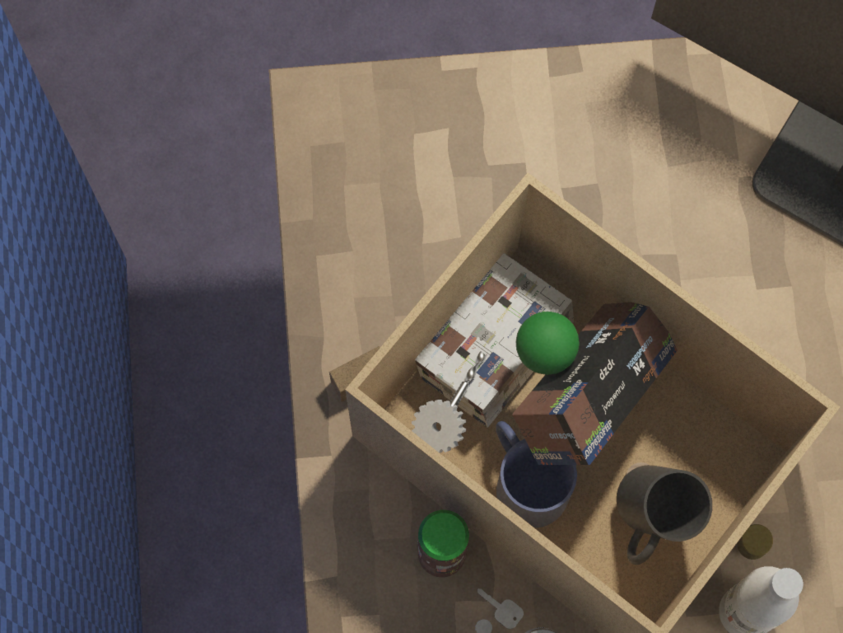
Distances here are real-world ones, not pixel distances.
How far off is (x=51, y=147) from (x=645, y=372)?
2.604ft

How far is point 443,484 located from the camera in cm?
190.5

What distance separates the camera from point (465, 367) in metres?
2.004

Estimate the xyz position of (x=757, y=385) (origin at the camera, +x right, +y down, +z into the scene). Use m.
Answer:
(0.356, 0.073, 1.932)

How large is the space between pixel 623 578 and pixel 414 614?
0.234m

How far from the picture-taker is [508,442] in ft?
6.631

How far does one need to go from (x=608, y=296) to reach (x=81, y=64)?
1.242 m

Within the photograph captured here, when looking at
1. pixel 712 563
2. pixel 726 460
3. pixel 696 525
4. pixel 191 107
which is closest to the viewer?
pixel 712 563

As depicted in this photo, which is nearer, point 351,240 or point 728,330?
point 728,330

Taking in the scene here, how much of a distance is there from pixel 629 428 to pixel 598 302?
0.482 ft

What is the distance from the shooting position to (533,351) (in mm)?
1895

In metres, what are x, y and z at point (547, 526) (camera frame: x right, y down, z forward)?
(0.140, 0.233, 2.027)

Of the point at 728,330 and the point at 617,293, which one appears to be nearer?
the point at 728,330

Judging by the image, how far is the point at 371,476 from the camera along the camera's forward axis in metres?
2.044

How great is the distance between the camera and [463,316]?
202.6cm

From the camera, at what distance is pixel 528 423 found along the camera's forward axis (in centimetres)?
189.1

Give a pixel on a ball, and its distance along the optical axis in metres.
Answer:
[547,343], 1.890 metres

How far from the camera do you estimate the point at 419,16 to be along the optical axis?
9.726 ft
